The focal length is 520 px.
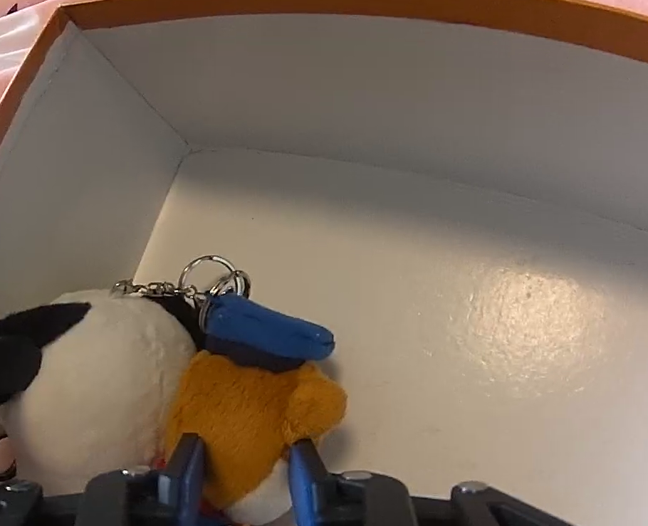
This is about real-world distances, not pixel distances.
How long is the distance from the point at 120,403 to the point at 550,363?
154 mm

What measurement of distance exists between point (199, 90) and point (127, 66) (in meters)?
0.031

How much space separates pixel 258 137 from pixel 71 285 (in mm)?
104

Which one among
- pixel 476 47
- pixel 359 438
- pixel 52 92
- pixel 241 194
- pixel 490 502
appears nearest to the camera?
pixel 490 502

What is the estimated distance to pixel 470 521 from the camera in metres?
0.078

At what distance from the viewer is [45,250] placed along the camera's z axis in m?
0.185

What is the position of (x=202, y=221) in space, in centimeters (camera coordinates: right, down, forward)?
(-5.5, -2.0, 24.2)

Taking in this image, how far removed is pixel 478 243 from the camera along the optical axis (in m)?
0.210

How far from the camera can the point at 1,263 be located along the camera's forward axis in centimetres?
16.4

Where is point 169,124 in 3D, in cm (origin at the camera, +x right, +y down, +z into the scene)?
(-7.1, -6.7, 24.0)

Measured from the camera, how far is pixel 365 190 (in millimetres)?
228

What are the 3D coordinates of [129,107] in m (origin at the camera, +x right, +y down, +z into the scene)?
(-0.081, -0.069, 0.212)

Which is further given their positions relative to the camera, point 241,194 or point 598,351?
point 241,194

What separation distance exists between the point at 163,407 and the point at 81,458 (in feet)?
0.105

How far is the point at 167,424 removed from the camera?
15.9 cm

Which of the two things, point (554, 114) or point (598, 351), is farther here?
point (598, 351)

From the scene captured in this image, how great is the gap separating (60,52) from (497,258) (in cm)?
18.3

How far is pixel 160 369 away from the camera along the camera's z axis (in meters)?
0.164

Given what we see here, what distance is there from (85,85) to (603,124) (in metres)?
0.181

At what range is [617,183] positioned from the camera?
16.8cm

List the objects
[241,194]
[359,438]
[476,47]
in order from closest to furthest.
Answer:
[476,47]
[359,438]
[241,194]

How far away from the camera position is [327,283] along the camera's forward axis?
0.721 feet

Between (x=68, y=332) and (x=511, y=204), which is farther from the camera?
(x=511, y=204)
